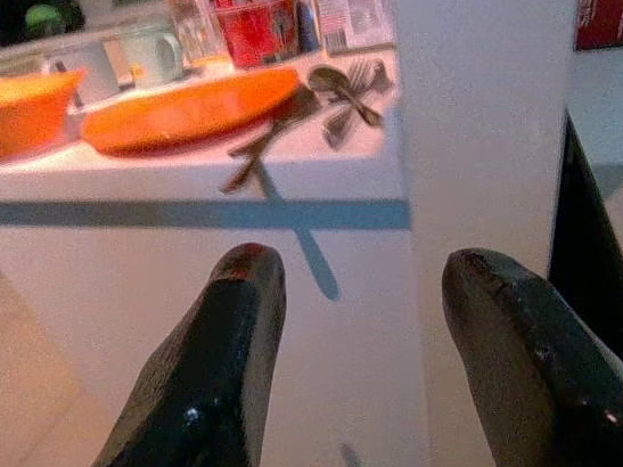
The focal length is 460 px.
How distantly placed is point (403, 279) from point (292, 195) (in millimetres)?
113

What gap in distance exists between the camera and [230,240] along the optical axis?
1.359 ft

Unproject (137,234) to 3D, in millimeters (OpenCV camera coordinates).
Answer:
(-169, 0, 455)

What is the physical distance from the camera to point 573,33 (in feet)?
0.717

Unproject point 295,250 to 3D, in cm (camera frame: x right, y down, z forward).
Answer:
(-1.3, 1.4, 39.4)

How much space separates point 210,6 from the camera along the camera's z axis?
72.3cm

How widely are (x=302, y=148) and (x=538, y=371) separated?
0.959 feet

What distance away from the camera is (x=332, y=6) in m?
0.583

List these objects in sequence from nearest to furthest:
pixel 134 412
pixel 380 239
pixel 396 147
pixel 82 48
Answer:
pixel 134 412
pixel 396 147
pixel 380 239
pixel 82 48

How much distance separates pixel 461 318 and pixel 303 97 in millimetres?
361

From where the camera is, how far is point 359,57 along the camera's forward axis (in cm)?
58.3

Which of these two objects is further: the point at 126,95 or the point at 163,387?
the point at 126,95

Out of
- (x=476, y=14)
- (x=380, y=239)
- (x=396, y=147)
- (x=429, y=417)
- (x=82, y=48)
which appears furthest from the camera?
(x=82, y=48)

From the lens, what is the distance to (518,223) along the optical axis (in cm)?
29.1

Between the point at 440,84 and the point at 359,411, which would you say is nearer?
the point at 440,84

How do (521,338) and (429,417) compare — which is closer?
(521,338)

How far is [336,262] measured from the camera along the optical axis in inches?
15.16

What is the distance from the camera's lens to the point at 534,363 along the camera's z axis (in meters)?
0.062

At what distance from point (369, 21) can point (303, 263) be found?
353 millimetres

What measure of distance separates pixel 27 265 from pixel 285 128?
1.251 feet

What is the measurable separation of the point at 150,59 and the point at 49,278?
325mm

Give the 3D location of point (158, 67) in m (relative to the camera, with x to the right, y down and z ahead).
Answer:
(-0.217, -0.237, 0.664)

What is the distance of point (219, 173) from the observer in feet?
1.153
